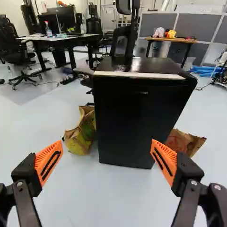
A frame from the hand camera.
Out of the small black fridge at <139, 118> and the brown paper bag at <184, 142>, the one further from the camera is the brown paper bag.
The camera is separated from the point at <187, 38> by 258.4 cm.
The wooden table at <169, 39> sits 245.0 cm from the camera.
The distance between the camera and the office chair at <126, 35> comes out to 93.7 cm.
The real-world distance between the wooden table at <169, 39> and the yellow-brown bag at <80, 135> is approximately 269.3 cm.
